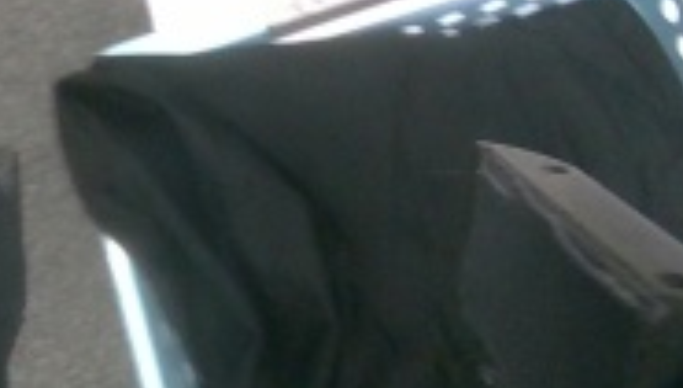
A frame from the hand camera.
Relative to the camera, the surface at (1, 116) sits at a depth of 99 cm.
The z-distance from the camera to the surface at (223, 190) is 25 cm.
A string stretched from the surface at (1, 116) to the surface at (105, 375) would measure 36 cm.
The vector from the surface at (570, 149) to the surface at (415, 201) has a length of 6 cm.
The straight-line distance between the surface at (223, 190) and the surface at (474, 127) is 10 cm.
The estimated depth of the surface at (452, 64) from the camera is 30 cm.
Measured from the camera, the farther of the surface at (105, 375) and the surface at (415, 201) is the surface at (105, 375).
